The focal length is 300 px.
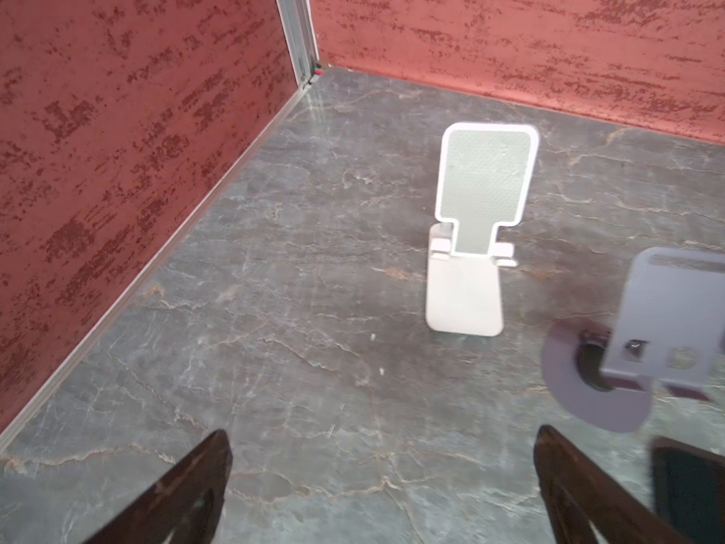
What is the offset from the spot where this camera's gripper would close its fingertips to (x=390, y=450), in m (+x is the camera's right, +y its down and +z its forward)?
(0.015, 0.075, 0.134)

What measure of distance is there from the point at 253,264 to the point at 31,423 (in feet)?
0.679

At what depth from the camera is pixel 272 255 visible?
12.82 inches

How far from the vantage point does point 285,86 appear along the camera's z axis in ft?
1.733

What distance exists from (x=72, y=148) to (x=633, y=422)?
522mm

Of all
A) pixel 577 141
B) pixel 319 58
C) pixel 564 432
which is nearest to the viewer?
pixel 564 432

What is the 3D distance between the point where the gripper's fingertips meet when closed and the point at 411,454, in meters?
0.155

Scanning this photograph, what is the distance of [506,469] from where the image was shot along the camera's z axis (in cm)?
21.5

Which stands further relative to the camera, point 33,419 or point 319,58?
point 319,58

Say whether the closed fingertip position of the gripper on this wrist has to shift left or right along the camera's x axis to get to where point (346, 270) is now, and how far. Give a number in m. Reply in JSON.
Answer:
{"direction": "left", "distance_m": 0.022}

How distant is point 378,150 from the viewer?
15.38 inches

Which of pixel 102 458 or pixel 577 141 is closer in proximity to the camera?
pixel 102 458

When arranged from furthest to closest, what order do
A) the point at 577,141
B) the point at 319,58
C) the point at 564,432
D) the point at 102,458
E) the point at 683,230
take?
the point at 319,58, the point at 577,141, the point at 683,230, the point at 102,458, the point at 564,432

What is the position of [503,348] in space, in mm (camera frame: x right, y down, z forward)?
(122, 62, 256)

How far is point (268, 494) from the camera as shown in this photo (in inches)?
8.84

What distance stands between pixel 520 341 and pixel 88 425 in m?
0.362

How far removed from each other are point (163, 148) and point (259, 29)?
0.220 m

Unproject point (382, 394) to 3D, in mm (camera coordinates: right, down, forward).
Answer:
(17, 93, 249)

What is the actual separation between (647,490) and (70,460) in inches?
16.70

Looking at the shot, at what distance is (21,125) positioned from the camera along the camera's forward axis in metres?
0.263

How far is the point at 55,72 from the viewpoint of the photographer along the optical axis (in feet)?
0.888

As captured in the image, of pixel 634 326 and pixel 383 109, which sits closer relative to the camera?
pixel 634 326

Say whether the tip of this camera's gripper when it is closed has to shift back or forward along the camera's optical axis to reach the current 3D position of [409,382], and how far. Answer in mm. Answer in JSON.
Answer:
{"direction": "forward", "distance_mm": 155}

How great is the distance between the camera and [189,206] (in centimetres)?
42.9

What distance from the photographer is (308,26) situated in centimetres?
49.1

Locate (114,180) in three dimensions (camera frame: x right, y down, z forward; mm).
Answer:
(-257, -90, 335)

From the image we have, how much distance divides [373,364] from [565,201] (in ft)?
0.882
